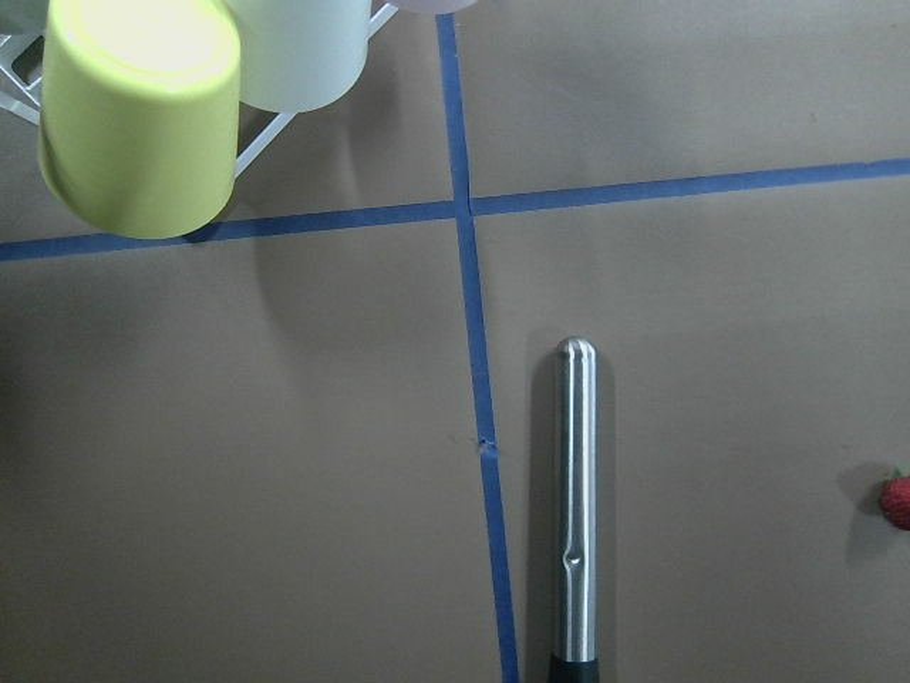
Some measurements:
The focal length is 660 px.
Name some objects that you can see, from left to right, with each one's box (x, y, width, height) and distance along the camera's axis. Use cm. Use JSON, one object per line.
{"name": "white dish rack", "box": [0, 3, 398, 173], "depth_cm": 35.2}
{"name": "silver metal rod", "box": [0, 91, 40, 34], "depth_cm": 30.9}
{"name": "yellow cup", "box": [38, 0, 202, 239], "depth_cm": 21.4}
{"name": "white cup", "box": [225, 0, 146, 112], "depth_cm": 24.8}
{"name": "silver metal rod", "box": [235, 3, 163, 175], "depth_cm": 35.2}
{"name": "silver metal rod", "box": [555, 337, 42, 325], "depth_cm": 35.3}

